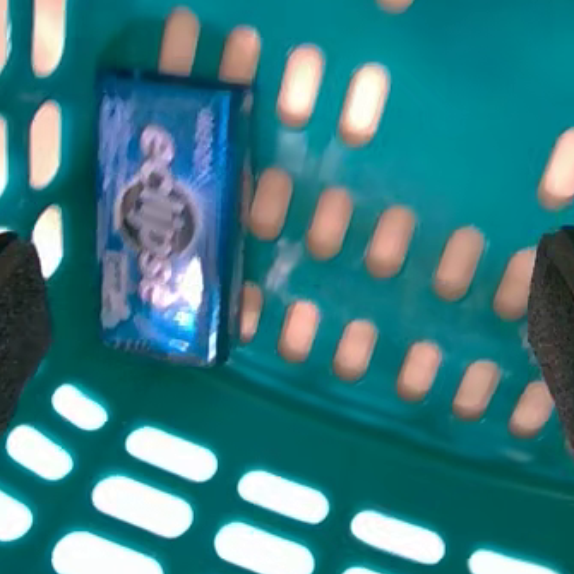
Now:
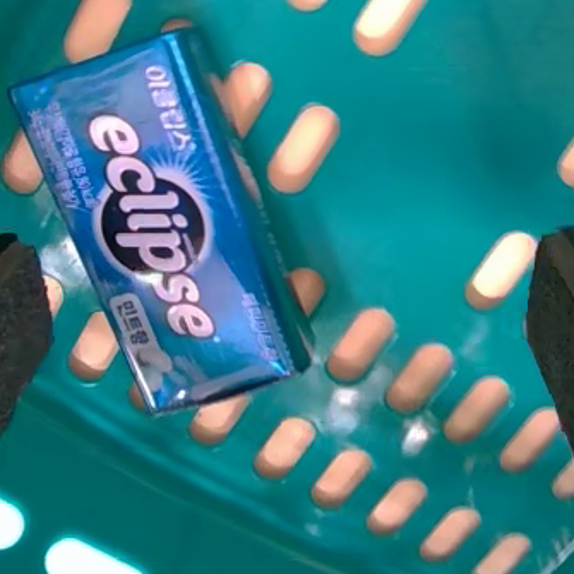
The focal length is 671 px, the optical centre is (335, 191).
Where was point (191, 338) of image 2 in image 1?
moved
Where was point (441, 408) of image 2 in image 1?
hidden
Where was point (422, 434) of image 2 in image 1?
hidden
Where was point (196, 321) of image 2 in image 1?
moved
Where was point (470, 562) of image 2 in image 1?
out of view
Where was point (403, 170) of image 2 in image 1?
[452, 100]
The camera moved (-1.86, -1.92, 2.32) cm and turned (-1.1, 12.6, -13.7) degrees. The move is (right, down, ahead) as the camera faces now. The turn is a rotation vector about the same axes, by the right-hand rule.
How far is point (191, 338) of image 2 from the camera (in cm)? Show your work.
Match in image 1: it moved, so can't triangulate
Estimated depth ≈ 14.7 cm
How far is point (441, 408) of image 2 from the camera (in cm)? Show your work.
Match in image 1: hidden, so can't triangulate
Estimated depth ≈ 17.5 cm
